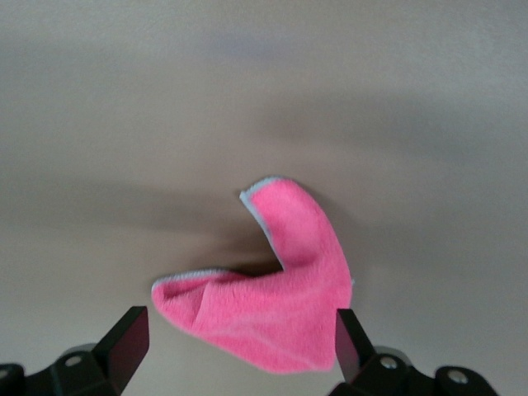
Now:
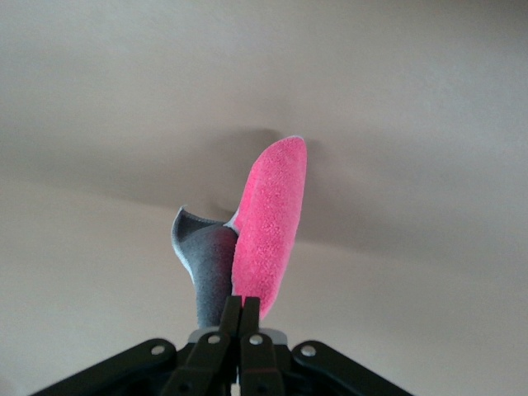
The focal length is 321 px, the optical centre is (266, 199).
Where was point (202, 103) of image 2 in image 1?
[71, 82]
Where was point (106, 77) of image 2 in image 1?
out of view
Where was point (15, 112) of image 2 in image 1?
out of view
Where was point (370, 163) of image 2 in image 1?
[374, 158]
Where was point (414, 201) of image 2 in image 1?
[452, 213]
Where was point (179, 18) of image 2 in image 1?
out of view
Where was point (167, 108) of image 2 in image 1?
[14, 97]
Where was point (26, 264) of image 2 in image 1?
out of view
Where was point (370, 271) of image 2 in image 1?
[387, 320]
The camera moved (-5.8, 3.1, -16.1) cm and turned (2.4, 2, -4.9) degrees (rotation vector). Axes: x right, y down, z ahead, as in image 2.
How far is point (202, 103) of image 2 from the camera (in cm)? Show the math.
In image 1: (71, 82)
Lens distortion: small
With the camera's turn undone = (71, 82) rotated by (-2.4, -2, 4.9) degrees = (69, 78)
Disparity in x = 69 - 202 = -133 px
Pixels from centre = 69 - 266 = -197 px
Depth = (focal length * move right - pixels from centre * move ahead) / disparity = (321 * (-5.8) - (-197) * (-16.1)) / (-133) = (-1861.8 - 3171.7) / (-133) = -5033.5 / (-133) = 37.8 cm
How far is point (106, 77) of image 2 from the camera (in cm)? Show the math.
In image 1: out of view, so can't triangulate
Depth by eye: about 36.3 cm
